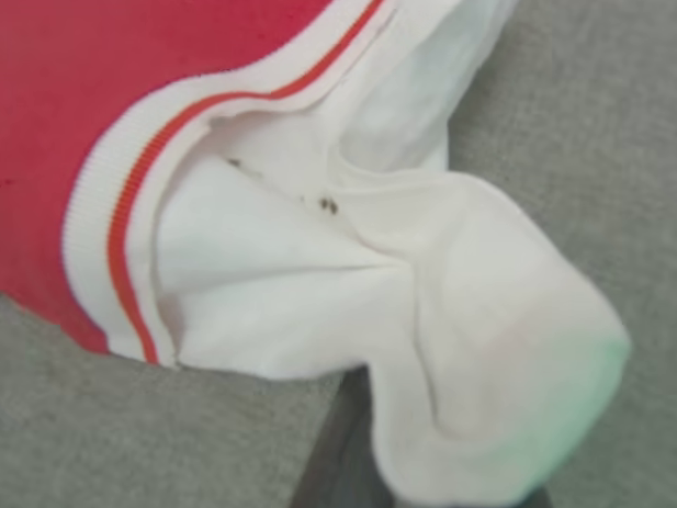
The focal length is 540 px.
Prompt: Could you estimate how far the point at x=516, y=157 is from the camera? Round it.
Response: The camera is separated from the point at x=516, y=157 by 13 centimetres.

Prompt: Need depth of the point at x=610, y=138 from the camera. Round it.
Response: The point at x=610, y=138 is at a depth of 13 centimetres.

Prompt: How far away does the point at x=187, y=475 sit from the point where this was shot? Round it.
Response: The point at x=187, y=475 appears at a camera distance of 12 centimetres.

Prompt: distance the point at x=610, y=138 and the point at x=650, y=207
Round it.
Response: The real-world distance between the point at x=610, y=138 and the point at x=650, y=207 is approximately 2 centimetres.

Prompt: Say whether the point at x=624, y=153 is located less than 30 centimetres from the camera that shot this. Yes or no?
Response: Yes

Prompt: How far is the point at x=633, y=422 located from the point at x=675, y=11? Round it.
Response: Taking depth into account, the point at x=633, y=422 and the point at x=675, y=11 are 12 centimetres apart.

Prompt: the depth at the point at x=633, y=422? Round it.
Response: Seen from the camera, the point at x=633, y=422 lies at a depth of 11 centimetres.

